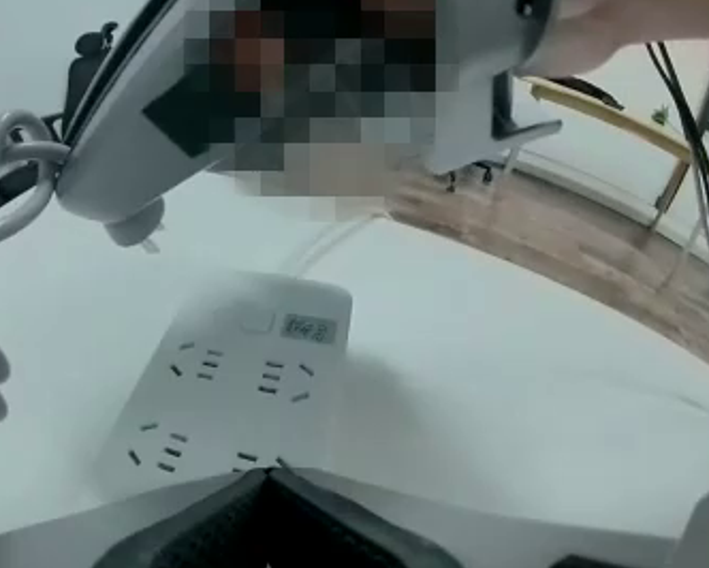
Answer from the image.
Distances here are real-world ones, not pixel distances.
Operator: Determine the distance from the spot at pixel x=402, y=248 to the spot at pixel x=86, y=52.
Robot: 210.5 centimeters
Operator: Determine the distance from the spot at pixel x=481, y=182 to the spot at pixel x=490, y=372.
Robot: 262.7 centimeters
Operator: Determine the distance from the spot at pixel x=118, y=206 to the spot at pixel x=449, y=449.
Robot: 18.7 centimeters
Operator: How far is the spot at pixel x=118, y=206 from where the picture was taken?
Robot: 7.6 centimeters
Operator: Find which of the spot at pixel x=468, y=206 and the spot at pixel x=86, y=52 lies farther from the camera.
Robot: the spot at pixel x=468, y=206
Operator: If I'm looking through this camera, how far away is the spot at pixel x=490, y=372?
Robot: 20.3 centimeters
